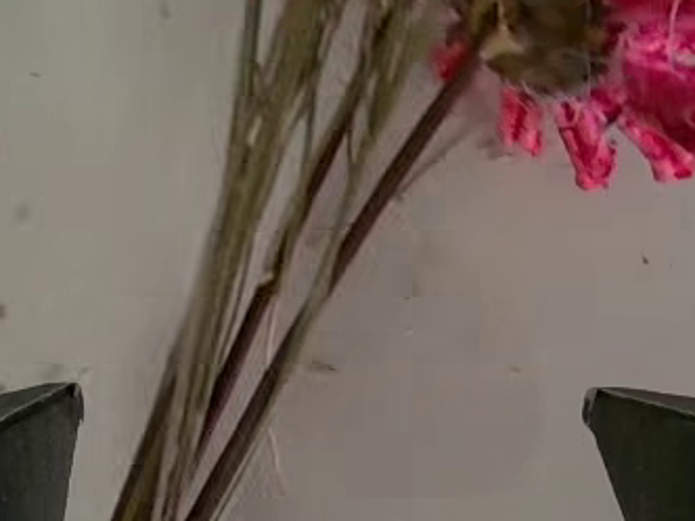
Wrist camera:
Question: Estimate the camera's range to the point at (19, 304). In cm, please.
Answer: That's 14.1 cm.

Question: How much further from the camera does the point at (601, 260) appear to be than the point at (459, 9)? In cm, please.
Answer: The point at (601, 260) is 2.1 cm farther back.

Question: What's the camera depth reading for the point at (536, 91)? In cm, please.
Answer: That's 12.4 cm.

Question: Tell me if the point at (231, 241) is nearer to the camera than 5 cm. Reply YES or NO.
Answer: NO

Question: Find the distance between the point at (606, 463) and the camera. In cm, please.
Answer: Somewhere near 10.5 cm.

